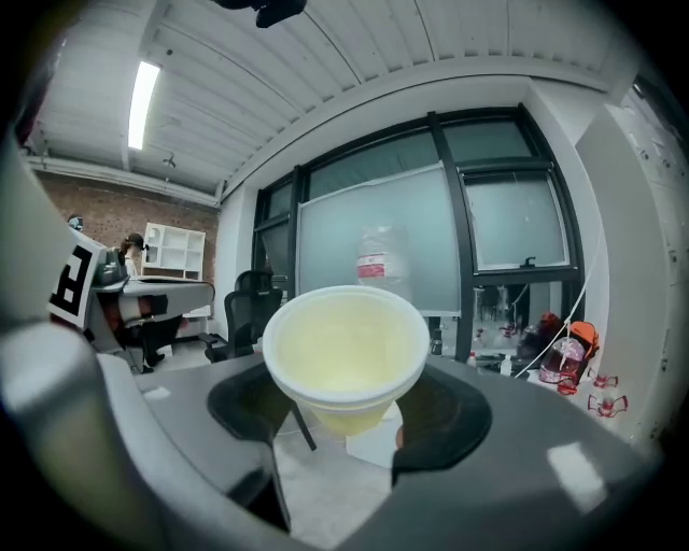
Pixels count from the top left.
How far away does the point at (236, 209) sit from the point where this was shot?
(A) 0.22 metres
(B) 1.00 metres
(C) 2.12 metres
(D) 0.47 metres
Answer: (C)
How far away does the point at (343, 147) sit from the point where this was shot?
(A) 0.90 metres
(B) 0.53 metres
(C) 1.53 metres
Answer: (C)
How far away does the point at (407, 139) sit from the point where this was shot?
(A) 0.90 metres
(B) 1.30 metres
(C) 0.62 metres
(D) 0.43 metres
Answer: (B)
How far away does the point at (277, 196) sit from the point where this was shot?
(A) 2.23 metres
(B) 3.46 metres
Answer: (A)
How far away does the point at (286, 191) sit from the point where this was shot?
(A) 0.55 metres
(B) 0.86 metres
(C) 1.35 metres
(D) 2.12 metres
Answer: (D)
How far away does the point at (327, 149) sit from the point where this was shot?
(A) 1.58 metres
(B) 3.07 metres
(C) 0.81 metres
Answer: (A)
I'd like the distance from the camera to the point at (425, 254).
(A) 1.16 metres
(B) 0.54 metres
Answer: (A)
